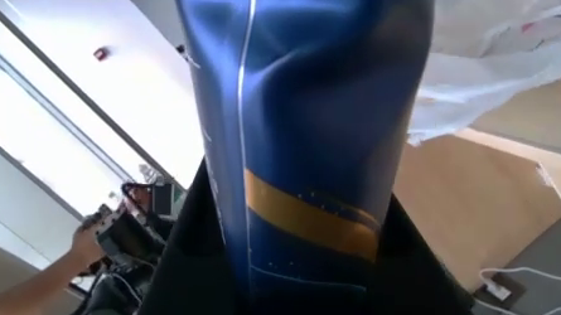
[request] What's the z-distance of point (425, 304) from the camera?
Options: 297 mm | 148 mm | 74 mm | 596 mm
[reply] 74 mm
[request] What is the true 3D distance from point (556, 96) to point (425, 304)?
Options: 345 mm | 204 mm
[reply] 345 mm
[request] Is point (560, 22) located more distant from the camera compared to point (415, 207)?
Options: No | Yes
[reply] No
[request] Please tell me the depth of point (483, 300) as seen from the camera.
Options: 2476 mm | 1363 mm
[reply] 1363 mm
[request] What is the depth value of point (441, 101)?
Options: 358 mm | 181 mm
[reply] 358 mm
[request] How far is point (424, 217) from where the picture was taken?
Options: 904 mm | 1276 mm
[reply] 1276 mm
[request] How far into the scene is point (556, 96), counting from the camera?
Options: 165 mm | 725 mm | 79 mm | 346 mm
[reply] 346 mm
